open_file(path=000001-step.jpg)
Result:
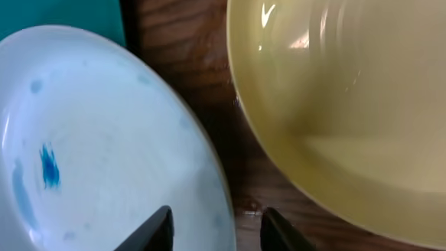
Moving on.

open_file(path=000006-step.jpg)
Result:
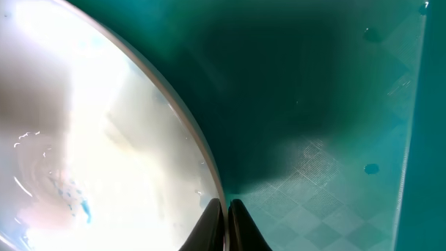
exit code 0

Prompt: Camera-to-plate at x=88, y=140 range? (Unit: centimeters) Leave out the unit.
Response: 10.7

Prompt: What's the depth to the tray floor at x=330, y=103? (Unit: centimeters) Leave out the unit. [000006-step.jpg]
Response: 8.2

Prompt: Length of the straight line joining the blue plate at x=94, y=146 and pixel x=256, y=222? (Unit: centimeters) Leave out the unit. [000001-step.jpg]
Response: 10.5

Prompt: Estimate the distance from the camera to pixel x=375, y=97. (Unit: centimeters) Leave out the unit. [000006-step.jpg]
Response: 7.9

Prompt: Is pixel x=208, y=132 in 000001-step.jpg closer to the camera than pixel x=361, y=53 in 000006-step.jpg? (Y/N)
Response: N

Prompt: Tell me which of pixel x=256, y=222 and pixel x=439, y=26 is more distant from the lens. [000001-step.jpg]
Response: pixel x=256, y=222

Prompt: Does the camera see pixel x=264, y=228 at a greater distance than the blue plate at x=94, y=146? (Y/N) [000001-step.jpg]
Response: N

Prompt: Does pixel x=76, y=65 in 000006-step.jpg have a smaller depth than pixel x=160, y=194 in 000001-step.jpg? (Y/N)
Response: Y

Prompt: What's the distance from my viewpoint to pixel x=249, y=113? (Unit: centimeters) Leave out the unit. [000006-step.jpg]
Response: 9.0

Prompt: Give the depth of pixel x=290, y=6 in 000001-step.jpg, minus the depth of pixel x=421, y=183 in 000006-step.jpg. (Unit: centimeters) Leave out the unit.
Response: 3.3

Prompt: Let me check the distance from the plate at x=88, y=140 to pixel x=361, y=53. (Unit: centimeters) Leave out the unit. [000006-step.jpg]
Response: 11.3

